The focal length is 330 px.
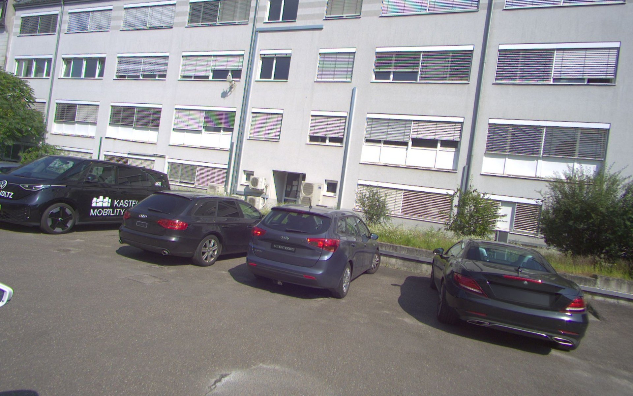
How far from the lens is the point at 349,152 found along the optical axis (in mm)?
15648

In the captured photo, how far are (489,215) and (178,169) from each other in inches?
642

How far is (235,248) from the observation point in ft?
24.7

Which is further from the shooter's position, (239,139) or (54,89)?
(54,89)

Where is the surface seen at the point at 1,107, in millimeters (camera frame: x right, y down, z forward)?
(-18645, -5607, 19146)

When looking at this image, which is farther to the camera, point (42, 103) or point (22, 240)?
point (42, 103)

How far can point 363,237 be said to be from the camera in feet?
22.1

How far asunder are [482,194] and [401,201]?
3666 millimetres

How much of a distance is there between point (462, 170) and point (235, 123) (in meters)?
11.7

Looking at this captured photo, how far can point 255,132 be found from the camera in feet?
57.3

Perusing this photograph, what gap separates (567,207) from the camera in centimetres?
930

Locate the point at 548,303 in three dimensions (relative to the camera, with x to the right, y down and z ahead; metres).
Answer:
(2.94, 1.18, 4.16)

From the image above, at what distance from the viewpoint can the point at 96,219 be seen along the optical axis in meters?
8.58

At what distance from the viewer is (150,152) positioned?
1967 cm

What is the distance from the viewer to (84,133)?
21.9 metres

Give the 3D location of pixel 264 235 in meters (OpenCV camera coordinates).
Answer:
(-0.88, 0.45, 5.37)

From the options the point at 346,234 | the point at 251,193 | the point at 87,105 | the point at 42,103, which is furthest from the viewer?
the point at 42,103

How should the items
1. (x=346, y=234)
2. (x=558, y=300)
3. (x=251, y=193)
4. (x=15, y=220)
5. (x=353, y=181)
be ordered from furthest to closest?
1. (x=251, y=193)
2. (x=353, y=181)
3. (x=15, y=220)
4. (x=346, y=234)
5. (x=558, y=300)

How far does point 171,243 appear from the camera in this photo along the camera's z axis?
5876mm

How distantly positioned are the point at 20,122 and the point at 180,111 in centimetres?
950

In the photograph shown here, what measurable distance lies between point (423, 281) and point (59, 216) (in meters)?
8.87

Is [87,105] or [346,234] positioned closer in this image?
[346,234]

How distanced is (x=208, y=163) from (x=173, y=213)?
1290 cm
